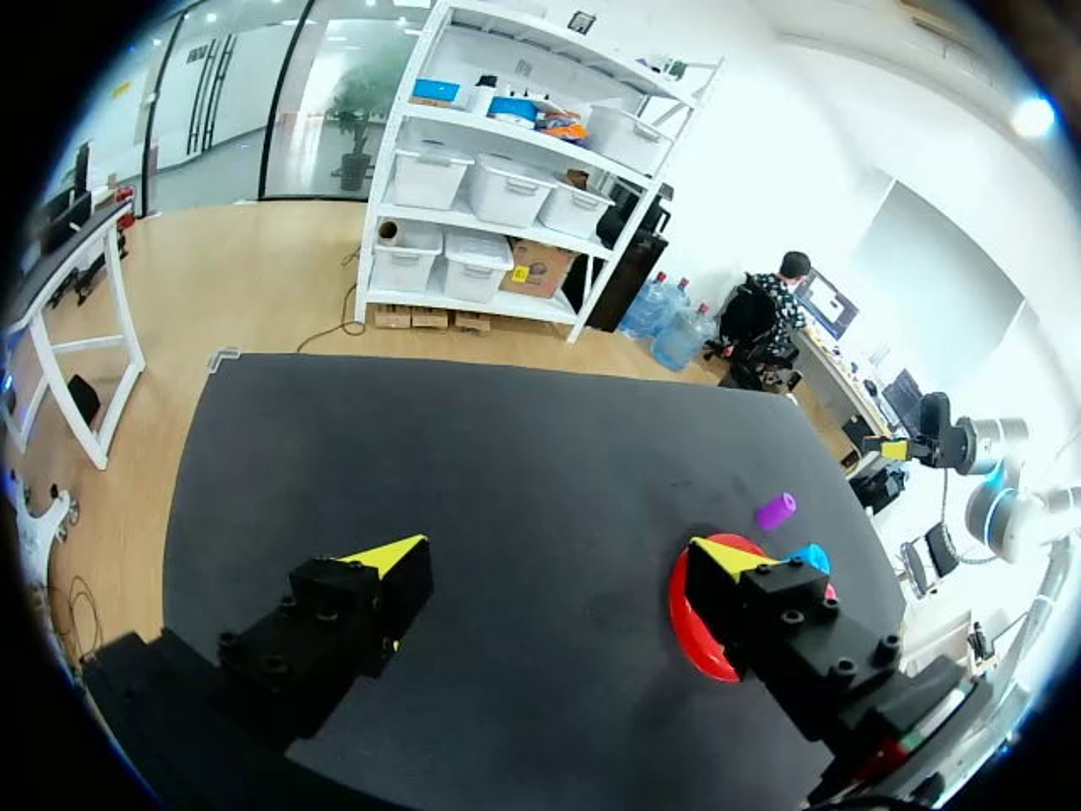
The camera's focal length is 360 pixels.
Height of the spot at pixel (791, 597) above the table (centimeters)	22.2
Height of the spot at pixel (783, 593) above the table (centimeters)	22.2
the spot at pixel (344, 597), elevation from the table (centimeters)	18.2
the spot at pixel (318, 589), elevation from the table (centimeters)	18.0
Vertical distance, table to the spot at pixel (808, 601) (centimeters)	22.4
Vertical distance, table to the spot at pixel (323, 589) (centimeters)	18.1
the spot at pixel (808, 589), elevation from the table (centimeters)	22.5
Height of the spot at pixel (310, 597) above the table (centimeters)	17.7
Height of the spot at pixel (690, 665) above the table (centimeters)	0.0
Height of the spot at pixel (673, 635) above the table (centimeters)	0.0
